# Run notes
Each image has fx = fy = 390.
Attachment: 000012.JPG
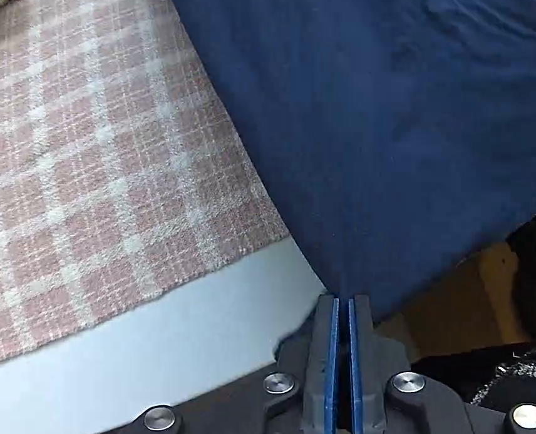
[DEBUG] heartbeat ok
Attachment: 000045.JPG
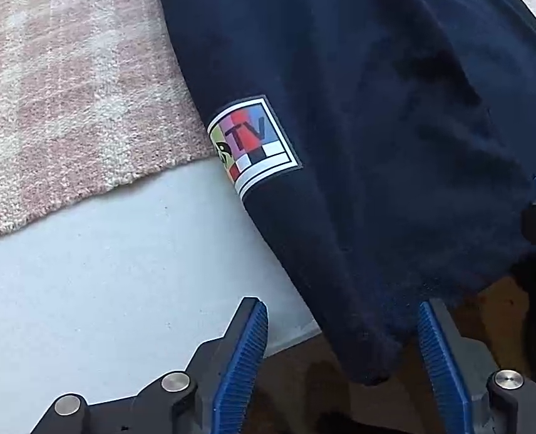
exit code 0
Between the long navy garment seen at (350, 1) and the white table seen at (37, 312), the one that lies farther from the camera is the long navy garment.
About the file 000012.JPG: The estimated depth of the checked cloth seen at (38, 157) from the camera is twenty-four centimetres.
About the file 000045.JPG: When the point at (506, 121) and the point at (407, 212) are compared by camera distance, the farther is the point at (506, 121).
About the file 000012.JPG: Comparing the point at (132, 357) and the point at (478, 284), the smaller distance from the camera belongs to the point at (132, 357).
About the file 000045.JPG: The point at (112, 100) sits fifteen centimetres from the camera.
